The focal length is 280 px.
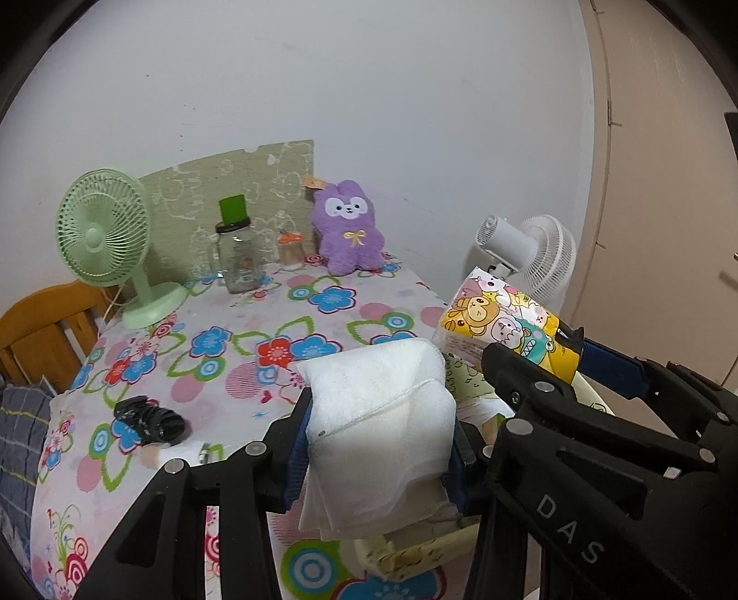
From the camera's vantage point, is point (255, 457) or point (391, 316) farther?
point (391, 316)

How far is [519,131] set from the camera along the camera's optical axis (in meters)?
0.651

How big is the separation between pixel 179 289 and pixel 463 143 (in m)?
0.808

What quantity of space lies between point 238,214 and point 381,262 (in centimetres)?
31.0

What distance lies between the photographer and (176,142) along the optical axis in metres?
0.423

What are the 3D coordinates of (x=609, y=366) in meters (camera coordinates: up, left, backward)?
(-0.023, -0.124, -0.109)

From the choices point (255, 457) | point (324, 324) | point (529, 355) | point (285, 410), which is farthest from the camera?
point (324, 324)

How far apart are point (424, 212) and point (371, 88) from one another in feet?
1.197

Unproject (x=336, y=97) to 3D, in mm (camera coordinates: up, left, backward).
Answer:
(512, 80, -494)

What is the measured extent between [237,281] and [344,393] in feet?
1.611

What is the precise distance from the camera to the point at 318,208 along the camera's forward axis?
570mm

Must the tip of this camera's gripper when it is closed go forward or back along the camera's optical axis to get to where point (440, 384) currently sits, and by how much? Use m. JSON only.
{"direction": "back", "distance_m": 0.031}

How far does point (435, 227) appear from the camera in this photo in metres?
0.759

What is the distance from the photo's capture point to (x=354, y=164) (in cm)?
60.0

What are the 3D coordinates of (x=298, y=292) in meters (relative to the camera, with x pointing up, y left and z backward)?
(0.056, 0.139, -0.522)

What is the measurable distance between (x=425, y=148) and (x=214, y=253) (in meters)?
0.590

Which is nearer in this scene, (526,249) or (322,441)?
(322,441)

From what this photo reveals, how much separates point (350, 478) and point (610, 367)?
0.137 metres

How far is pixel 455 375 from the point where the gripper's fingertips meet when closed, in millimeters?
144

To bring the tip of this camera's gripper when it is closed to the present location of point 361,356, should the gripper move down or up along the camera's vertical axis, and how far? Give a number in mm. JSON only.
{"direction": "up", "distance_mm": 21}

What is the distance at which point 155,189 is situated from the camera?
0.456 meters

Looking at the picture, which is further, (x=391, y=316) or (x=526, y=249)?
(x=526, y=249)

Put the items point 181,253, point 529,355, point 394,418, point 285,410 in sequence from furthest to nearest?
point 181,253, point 285,410, point 529,355, point 394,418

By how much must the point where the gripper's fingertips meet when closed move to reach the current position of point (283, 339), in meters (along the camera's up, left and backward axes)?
(0.010, 0.129, -0.272)

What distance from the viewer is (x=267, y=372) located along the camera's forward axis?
346 millimetres

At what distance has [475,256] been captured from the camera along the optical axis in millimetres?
859

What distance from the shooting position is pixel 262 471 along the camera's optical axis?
2.76 inches
